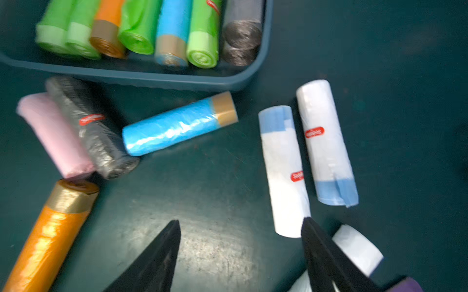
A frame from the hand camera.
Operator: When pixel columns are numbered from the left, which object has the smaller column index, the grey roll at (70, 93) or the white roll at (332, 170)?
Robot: the grey roll
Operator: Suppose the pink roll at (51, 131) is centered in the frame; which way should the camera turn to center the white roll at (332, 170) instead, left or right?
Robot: right
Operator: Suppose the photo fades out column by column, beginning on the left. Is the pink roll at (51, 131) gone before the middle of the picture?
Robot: yes
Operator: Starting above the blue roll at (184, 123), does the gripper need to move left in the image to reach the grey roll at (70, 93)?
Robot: yes
